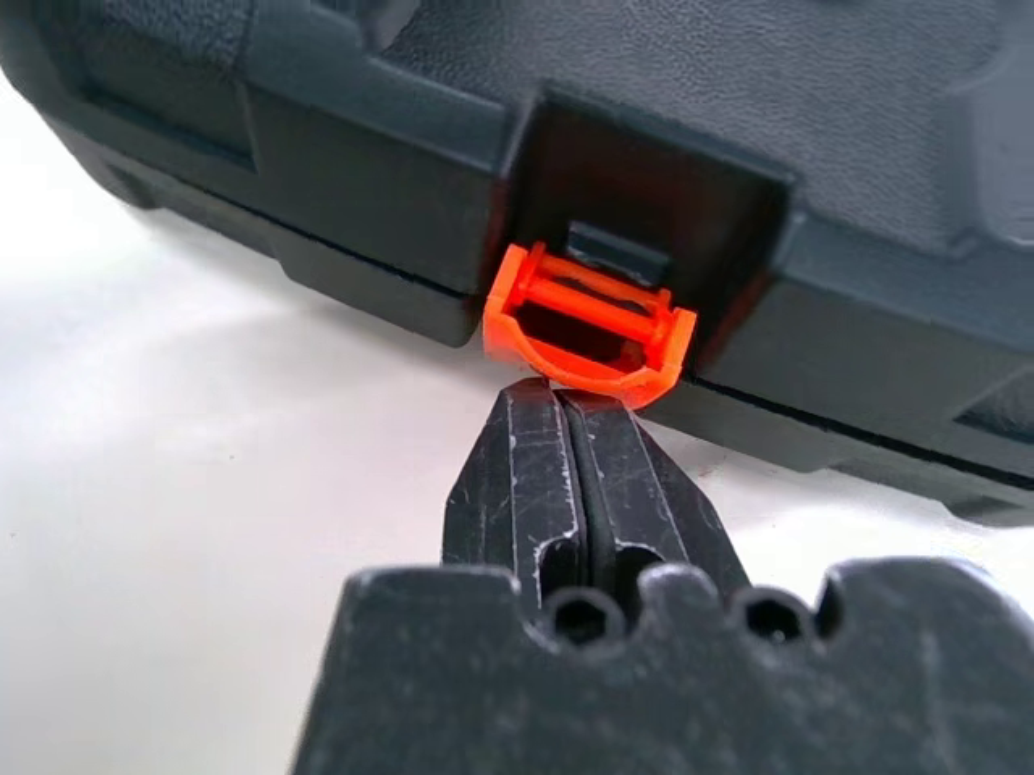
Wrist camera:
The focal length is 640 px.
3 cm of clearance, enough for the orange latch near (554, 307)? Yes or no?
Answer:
yes
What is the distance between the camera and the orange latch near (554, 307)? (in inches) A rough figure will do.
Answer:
3
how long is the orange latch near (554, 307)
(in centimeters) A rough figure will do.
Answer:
3
